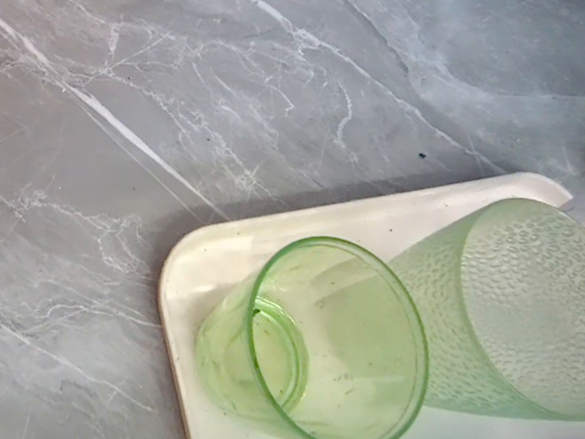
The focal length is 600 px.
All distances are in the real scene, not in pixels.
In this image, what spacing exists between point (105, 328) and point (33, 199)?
7.0cm

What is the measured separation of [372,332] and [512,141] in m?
0.21

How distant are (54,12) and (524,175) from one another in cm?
28.8

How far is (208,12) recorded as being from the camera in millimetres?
363

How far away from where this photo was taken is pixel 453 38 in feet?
1.47

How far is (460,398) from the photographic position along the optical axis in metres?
0.27

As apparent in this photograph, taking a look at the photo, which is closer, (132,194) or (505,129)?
(132,194)

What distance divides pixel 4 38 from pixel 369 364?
236mm

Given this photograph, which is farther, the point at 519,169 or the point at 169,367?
the point at 519,169

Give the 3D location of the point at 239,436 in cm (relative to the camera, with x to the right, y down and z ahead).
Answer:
(-2.7, 9.5, 29.3)

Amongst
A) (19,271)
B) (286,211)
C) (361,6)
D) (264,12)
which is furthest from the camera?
(361,6)

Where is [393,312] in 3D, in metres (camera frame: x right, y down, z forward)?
(0.035, 0.034, 0.267)

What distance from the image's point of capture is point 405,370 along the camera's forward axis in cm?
26.1

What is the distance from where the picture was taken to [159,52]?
33.8 cm

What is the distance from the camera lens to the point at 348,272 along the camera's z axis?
0.27 metres

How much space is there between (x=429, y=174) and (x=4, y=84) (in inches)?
10.04

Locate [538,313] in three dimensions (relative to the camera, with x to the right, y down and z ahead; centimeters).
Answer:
(8.3, 3.1, 26.3)

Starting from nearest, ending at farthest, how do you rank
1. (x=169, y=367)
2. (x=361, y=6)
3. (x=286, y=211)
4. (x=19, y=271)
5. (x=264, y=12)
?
(x=19, y=271) → (x=169, y=367) → (x=286, y=211) → (x=264, y=12) → (x=361, y=6)

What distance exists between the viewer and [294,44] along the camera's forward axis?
1.264ft

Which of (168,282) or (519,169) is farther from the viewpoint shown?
(519,169)

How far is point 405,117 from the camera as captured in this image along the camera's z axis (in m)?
0.41

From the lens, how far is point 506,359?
9.80 inches

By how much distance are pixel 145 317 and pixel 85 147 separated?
88 mm
